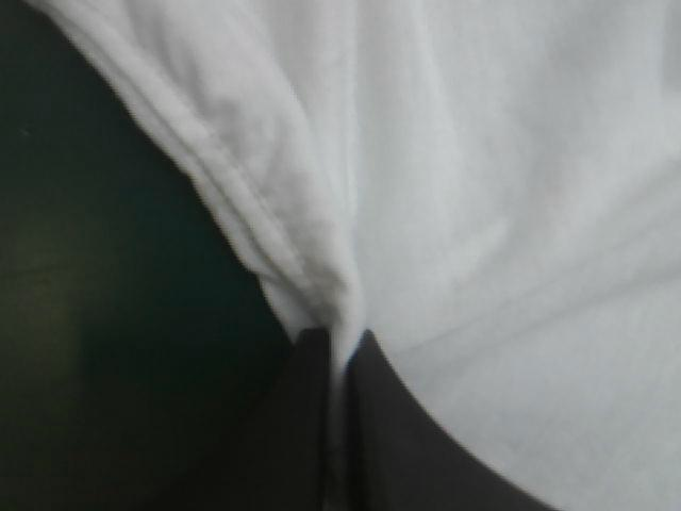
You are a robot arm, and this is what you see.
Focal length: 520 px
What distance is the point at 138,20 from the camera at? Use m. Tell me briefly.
About 0.107 metres.
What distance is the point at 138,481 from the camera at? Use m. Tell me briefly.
About 0.119 metres.
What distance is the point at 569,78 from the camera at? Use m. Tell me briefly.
About 0.136 metres.
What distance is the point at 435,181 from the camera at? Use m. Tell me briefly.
About 0.128 metres.
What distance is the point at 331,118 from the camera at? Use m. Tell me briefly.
About 0.121 metres.
